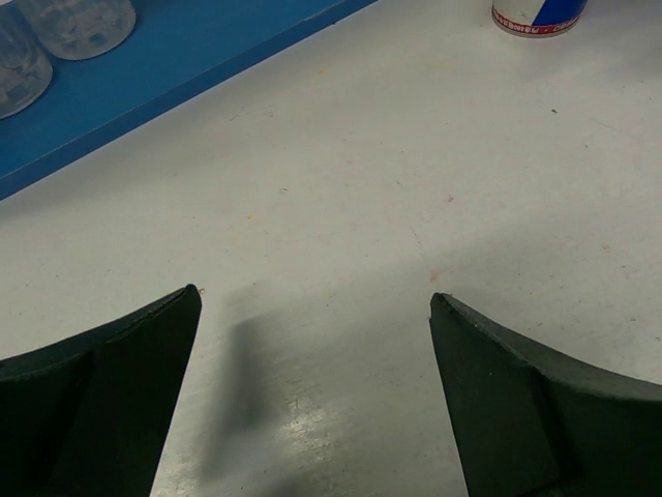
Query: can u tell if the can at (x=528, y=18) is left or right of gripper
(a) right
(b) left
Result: a
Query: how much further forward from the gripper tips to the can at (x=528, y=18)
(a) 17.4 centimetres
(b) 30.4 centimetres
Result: a
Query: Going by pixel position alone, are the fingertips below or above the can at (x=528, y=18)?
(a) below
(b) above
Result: a
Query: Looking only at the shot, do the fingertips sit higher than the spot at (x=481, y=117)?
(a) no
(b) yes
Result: a
